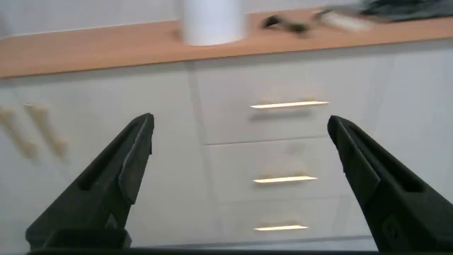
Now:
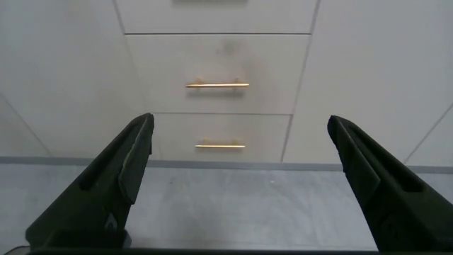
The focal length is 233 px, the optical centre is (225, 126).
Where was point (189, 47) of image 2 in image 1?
[255, 157]
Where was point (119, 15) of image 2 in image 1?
[200, 139]
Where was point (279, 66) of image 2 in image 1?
[330, 164]
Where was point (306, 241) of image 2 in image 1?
out of view
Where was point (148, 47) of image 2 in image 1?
[220, 160]
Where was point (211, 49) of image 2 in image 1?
[274, 158]
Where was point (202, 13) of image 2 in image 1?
[270, 134]
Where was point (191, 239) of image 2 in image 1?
out of view
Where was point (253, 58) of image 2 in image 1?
[308, 161]
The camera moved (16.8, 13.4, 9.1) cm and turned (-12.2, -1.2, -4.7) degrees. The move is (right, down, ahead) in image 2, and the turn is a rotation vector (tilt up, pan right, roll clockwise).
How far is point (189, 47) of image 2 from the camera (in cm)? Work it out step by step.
Same point in image 1: (255, 157)
Lens distortion: small
With the camera's turn undone = (255, 157) rotated by (12.2, 1.2, 4.7) degrees = (259, 110)
Disparity in x = 259 − 189 = 70 px
Pixels from centre = 259 − 225 = 34 px
Depth = (focal length × move right − pixels from centre × move ahead) / disparity = (233 × 16.8 − 34 × 9.1) / 70 = (3914.4 − 309.4) / 70 = 3605 / 70 = 51.5 cm
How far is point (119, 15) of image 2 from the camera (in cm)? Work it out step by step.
Same point in image 1: (200, 139)
Lens distortion: small
With the camera's turn undone = (200, 139) rotated by (12.2, 1.2, 4.7) degrees = (206, 87)
Disparity in x = 206 − 119 = 87 px
Pixels from centre = 206 − 225 = -19 px
Depth = (focal length × move right − pixels from centre × move ahead) / disparity = (233 × 16.8 − (-19) × 9.1) / 87 = (3914.4 − (-172.9)) / 87 = 4087.3 / 87 = 47.0 cm
